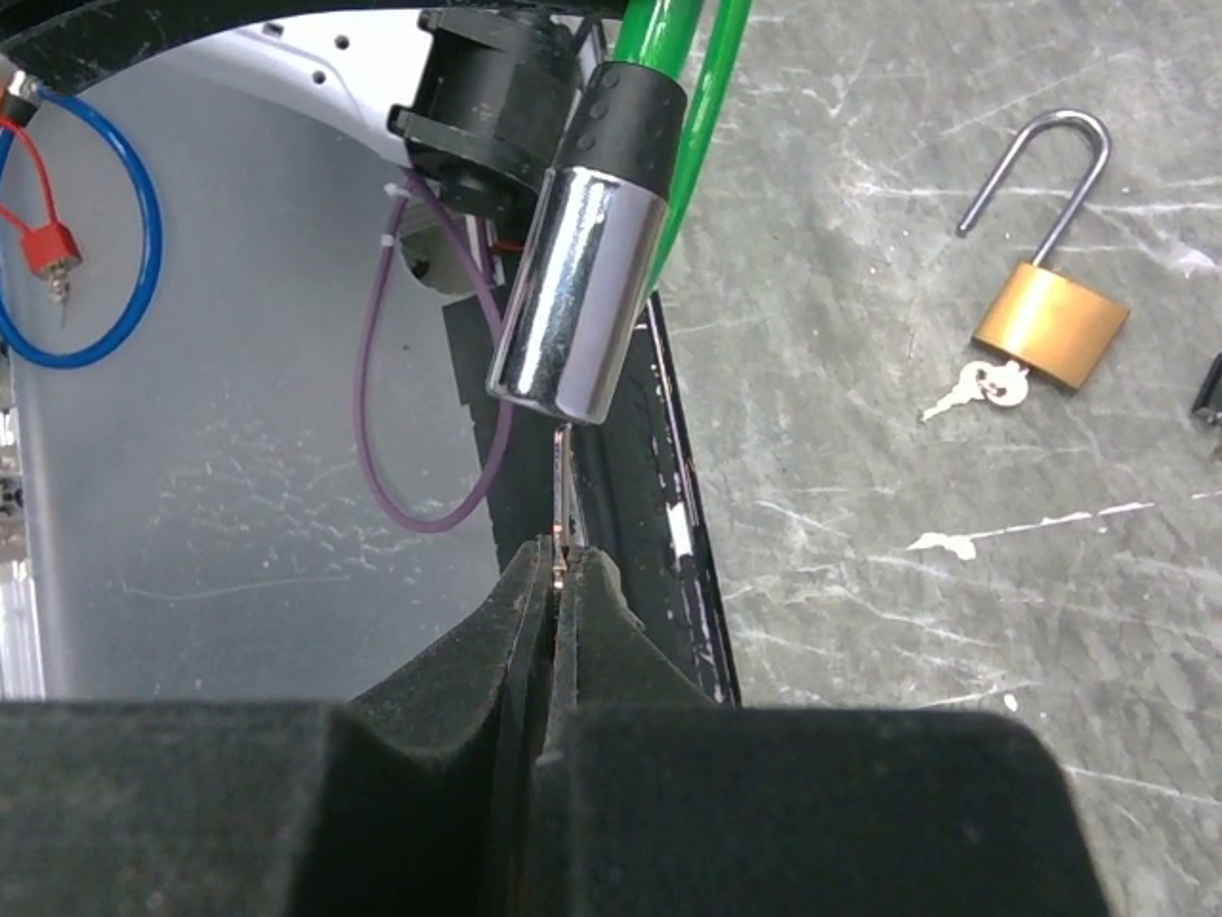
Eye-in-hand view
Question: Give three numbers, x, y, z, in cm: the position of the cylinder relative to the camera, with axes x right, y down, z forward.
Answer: (0.2, -4.1, 13.1)

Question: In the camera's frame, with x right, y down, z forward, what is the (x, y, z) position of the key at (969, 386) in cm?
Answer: (19.5, -3.5, 42.9)

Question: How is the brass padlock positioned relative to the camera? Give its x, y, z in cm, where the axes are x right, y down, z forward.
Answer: (22.6, -6.4, 40.5)

